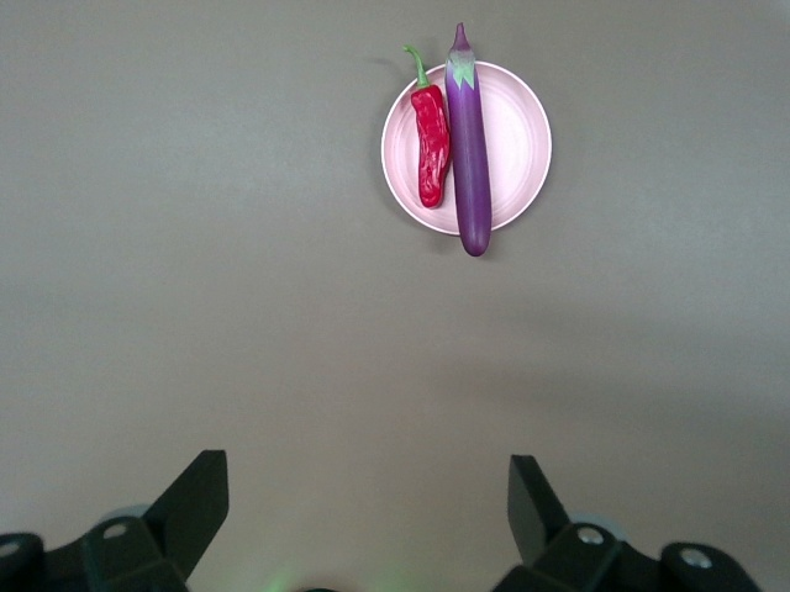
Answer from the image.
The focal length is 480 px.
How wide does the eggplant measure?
Roughly 37 mm.
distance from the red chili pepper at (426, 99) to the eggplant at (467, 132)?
Roughly 60 mm.
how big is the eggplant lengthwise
Roughly 254 mm.
